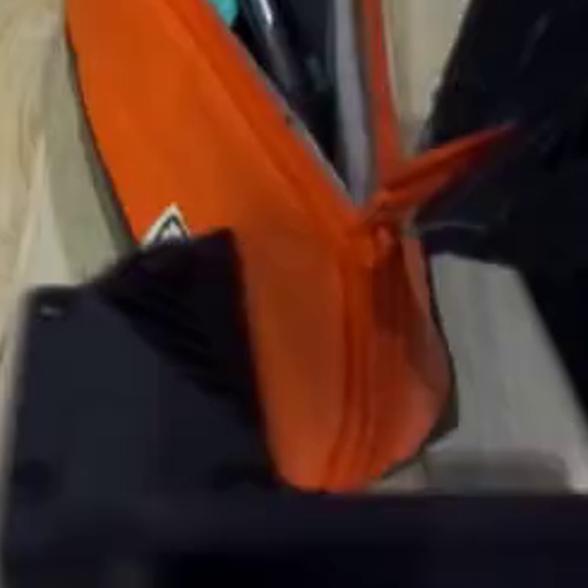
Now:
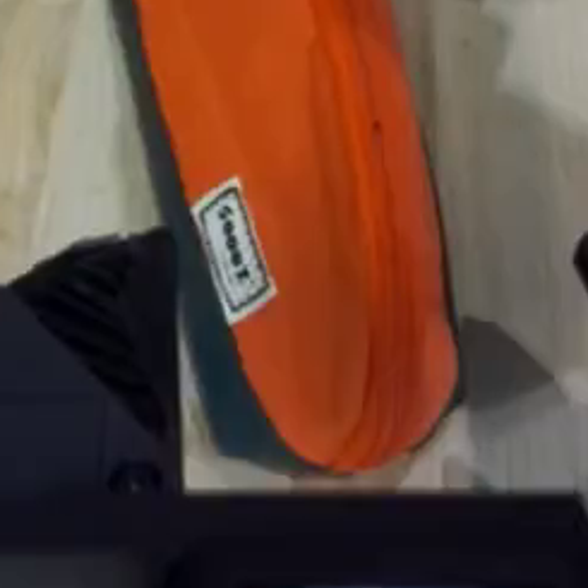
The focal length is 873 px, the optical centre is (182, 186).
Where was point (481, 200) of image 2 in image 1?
hidden
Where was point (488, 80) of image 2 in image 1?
hidden
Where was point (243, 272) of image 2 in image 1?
moved
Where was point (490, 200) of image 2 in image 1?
hidden
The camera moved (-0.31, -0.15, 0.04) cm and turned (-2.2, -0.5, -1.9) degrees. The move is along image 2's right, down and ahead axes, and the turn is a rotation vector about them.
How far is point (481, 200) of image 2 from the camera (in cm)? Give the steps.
In image 1: hidden, so can't triangulate
Depth: about 30.2 cm
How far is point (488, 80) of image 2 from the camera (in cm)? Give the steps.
In image 1: hidden, so can't triangulate
Depth: about 32.8 cm
